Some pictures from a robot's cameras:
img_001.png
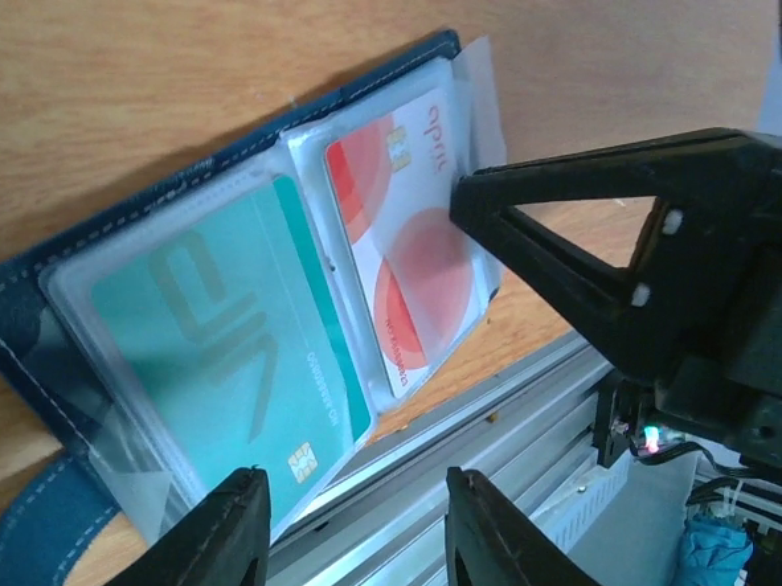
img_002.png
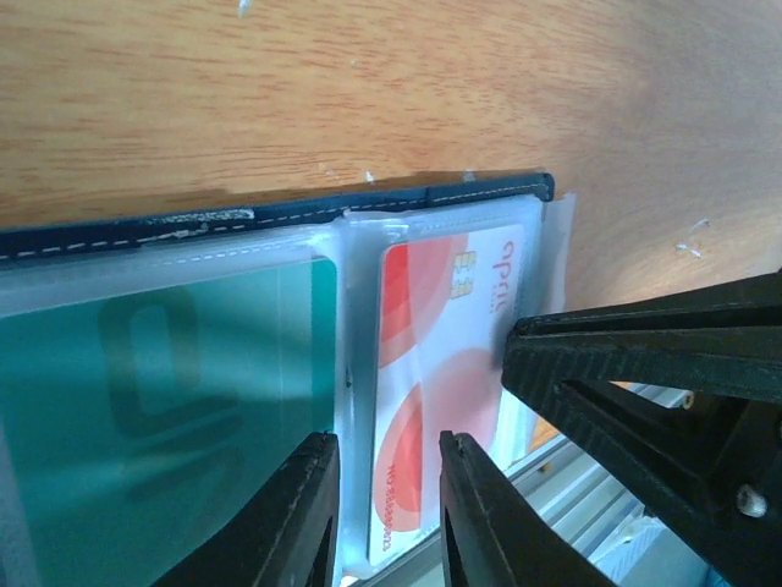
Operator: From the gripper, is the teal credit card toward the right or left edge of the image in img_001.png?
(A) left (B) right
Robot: (A) left
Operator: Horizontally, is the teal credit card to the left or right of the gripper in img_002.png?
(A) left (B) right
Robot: (A) left
